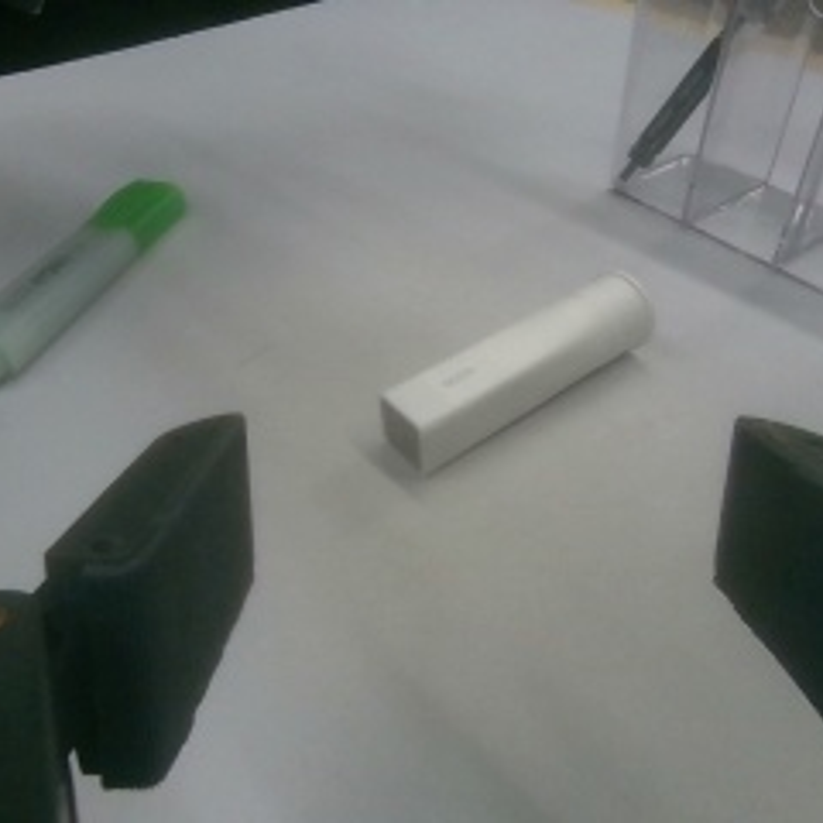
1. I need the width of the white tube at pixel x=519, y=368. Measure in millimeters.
25 millimeters wide.
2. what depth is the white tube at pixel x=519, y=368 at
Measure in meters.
I'd say 0.208 meters.
